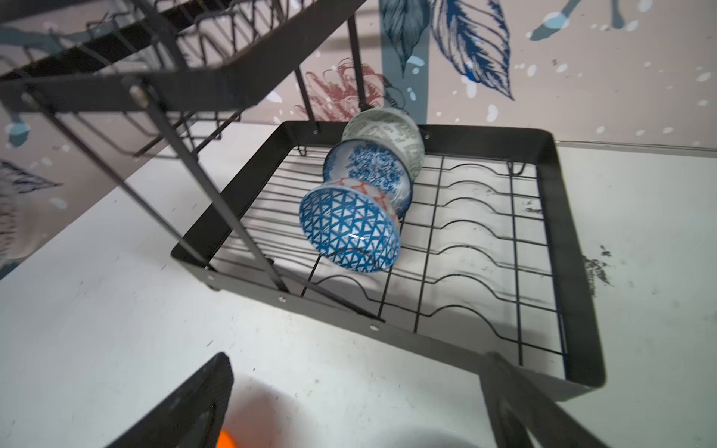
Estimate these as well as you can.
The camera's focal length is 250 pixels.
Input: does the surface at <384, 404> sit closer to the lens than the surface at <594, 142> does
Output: yep
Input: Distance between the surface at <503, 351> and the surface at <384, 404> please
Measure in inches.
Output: 4.6 inches or so.
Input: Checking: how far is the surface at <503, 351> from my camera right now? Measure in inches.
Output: Somewhere near 9.1 inches.
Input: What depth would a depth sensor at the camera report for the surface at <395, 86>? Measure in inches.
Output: Close to 18.9 inches.
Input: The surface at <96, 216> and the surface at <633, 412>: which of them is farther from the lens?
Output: It would be the surface at <96, 216>.
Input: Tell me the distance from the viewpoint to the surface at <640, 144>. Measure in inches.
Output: 15.7 inches from the camera.
